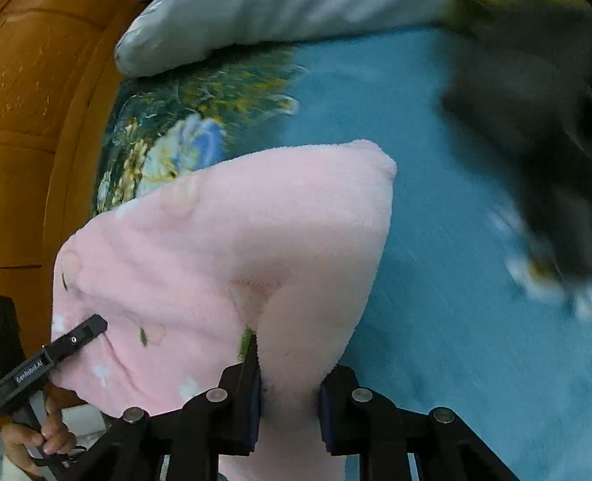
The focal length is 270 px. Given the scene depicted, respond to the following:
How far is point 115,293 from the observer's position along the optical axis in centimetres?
15.3

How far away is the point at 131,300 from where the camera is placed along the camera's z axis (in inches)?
5.83

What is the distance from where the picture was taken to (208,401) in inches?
2.93

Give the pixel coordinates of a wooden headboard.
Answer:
(6,169)

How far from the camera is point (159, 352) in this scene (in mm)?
153

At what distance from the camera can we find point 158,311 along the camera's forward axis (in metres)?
0.148

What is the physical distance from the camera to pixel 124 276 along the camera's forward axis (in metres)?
0.151

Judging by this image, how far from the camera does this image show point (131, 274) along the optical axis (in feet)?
0.494
